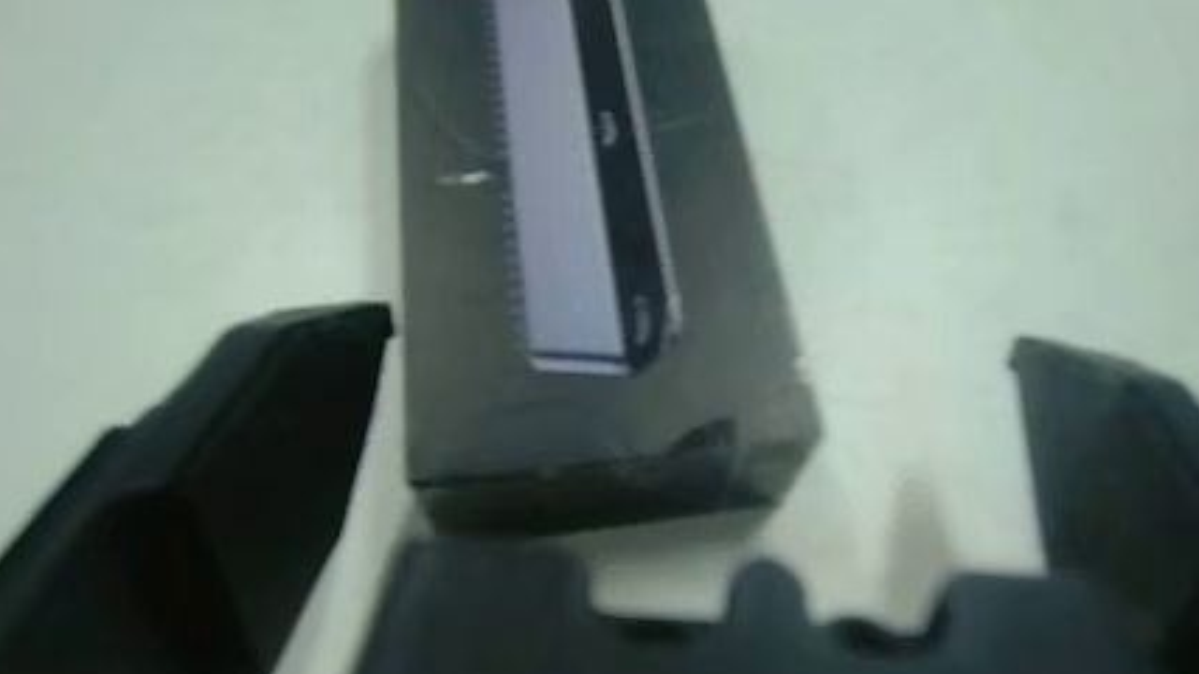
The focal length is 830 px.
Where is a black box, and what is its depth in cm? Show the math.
Position in the image: (602, 352)
Endpoints: (404, 224), (760, 210)
Size in the image = sqrt((760 - 404)**2 + (224 - 210)**2) = 356 px
True size ~ 5.1 cm
Distance from the camera = focal length * true size / size in the image = 830 * 5.1 / 356 = 11.9 cm
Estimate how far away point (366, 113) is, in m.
0.16
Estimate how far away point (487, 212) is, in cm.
11.9
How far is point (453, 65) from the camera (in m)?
0.13
